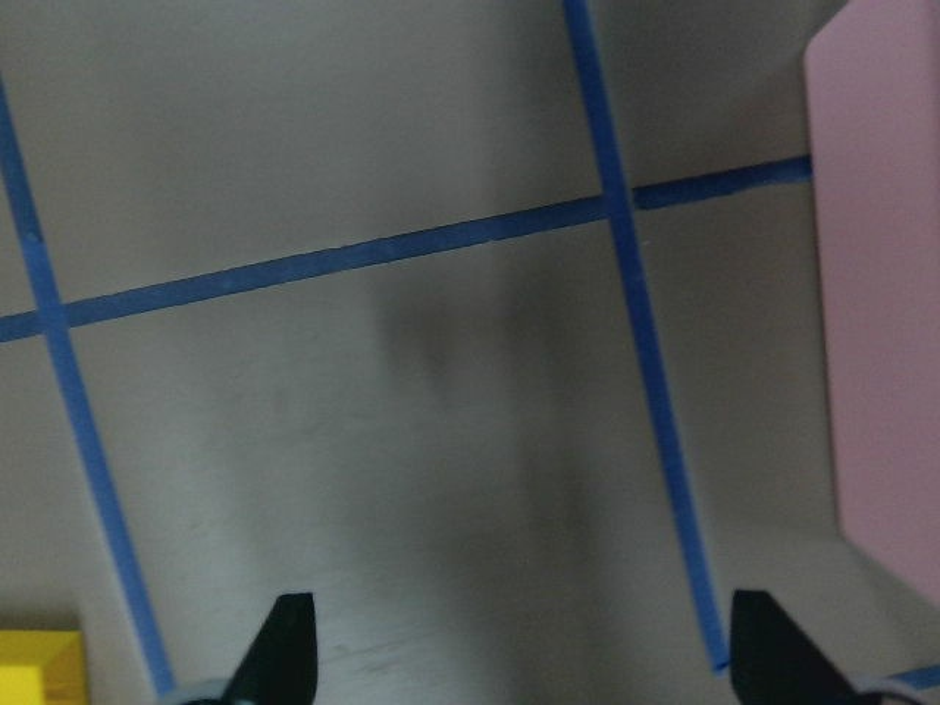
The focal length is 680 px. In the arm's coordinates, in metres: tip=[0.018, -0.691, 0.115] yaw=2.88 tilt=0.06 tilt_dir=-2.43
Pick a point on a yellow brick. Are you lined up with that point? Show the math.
Yellow brick: at (37, 670)
Spot straight below the gripper: (497, 475)
Error right in the image: about -0.182 m
Error up in the image: about -0.068 m
Image right, in the arm's axes = (cos(yaw), sin(yaw)) = (cos(2.88), sin(2.88)) = (-0.966, 0.259)
Image up, in the arm's axes = (-sin(yaw), cos(yaw)) = (-0.259, -0.966)
Move = error right * image right + error up * image up = -0.182 * (-0.966, 0.259) + (-0.068) * (-0.259, -0.966) = (0.193, 0.019) m
Target = tip + move = (0.018, -0.691) + (0.193, 0.019) = (0.211, -0.672) m
Length of the move = sqrt(0.193^2 + 0.019^2) = 0.194 m
Lined up (within 0.02 m)? 0.194 >= 0.02, so no
